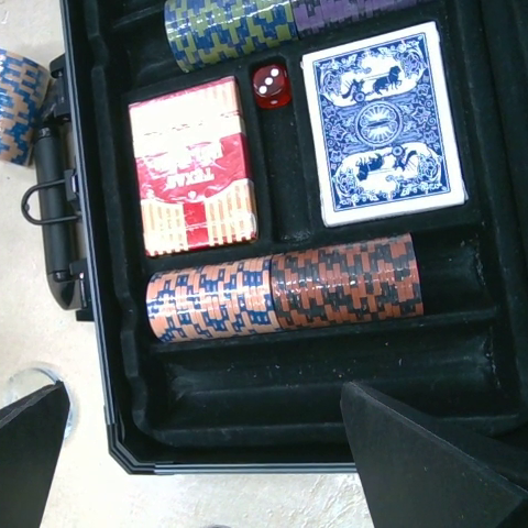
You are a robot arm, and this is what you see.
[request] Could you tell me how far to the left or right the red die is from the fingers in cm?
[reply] Right 3.6 centimetres.
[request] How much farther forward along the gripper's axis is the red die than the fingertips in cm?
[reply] About 17.4 centimetres.
